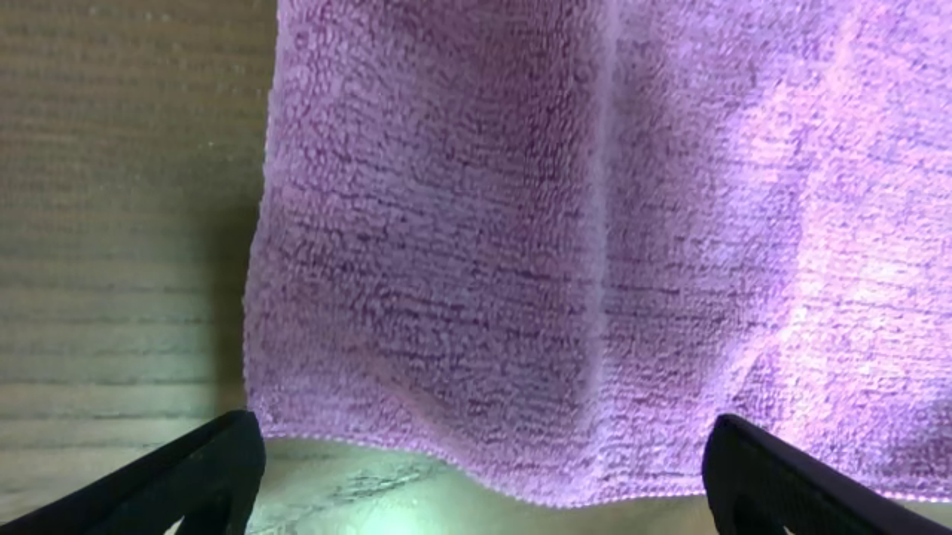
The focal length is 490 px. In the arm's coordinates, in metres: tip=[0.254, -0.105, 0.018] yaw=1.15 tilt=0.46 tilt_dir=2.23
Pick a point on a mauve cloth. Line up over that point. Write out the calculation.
Mauve cloth: at (603, 238)
Going straight down, the gripper lands at: (451, 398)
Gap right in the picture ≈ 0.041 m
Gap up in the picture ≈ 0.040 m
Picture right, in the arm's axes = (cos(yaw), sin(yaw)) = (cos(1.15), sin(1.15)) = (0.408, 0.913)
Picture up, in the arm's axes = (-sin(yaw), cos(yaw)) = (-0.913, 0.408)
Move = gap right × picture right + gap up × picture up = 0.041 × (0.408, 0.913) + 0.040 × (-0.913, 0.408) = (-0.020, 0.054) m
Goal = tip + move = (0.254, -0.105) + (-0.020, 0.054) = (0.234, -0.051) m
Distance to move = √((-0.020)² + 0.054²) = 0.058 m
Lined up before moving (within 0.02 m)? 0.058 ≥ 0.02, so no
